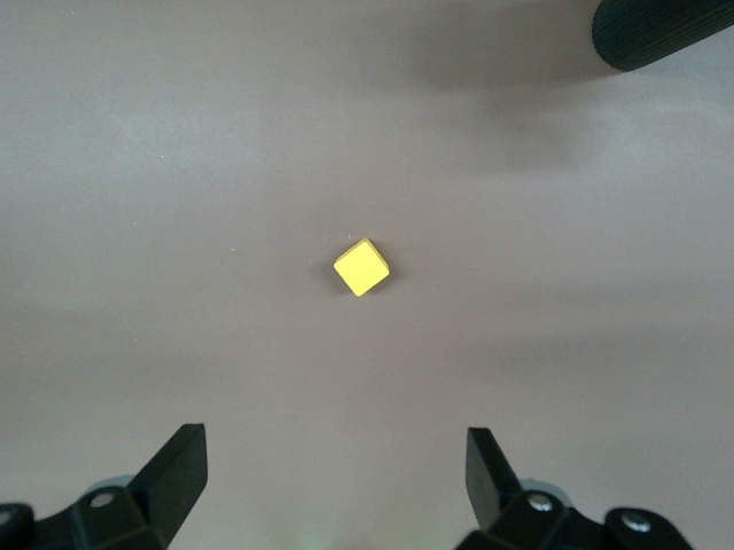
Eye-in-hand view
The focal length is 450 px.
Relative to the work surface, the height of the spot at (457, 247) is 0.000 meters.
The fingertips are 0.422 meters off the work surface.
